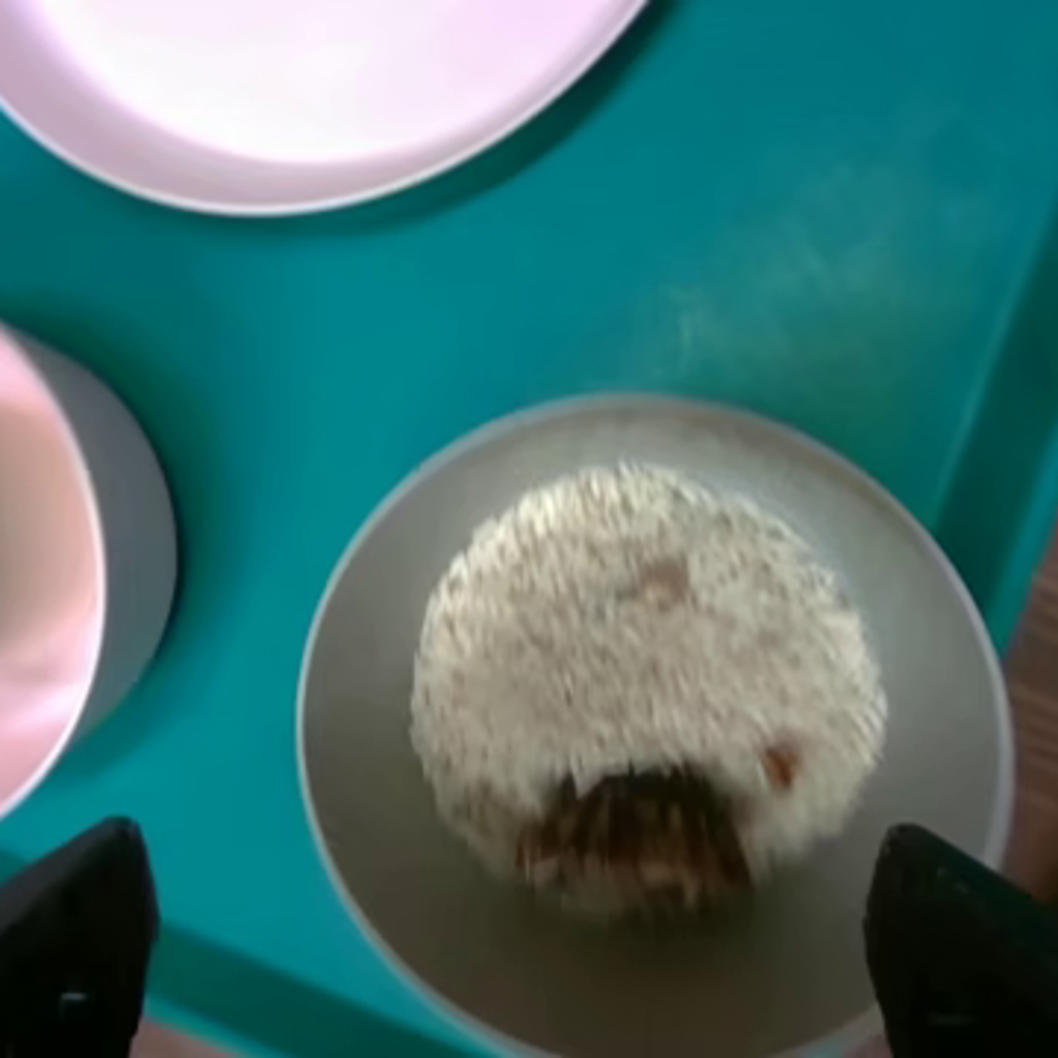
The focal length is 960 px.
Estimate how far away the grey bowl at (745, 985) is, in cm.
16.5
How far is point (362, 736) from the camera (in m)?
0.184
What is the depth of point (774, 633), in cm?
18.3
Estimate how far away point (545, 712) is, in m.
0.191
